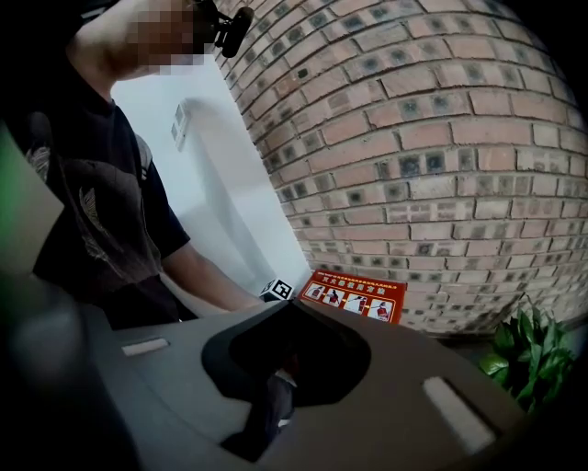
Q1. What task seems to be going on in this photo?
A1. It isn't clear, but a person in a dark T-shirt is standing beside the camera with an arm reaching down.

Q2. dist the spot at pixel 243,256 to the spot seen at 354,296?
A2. About 45.5 cm.

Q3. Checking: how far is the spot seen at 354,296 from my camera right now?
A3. Roughly 42.8 cm from the viewpoint.

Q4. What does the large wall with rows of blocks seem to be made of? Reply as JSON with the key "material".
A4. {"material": "brick"}

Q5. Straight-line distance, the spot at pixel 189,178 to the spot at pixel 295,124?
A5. I get 42.8 cm.

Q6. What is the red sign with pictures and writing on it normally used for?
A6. Giving instructions or information

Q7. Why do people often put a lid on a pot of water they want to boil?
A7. To heat it faster

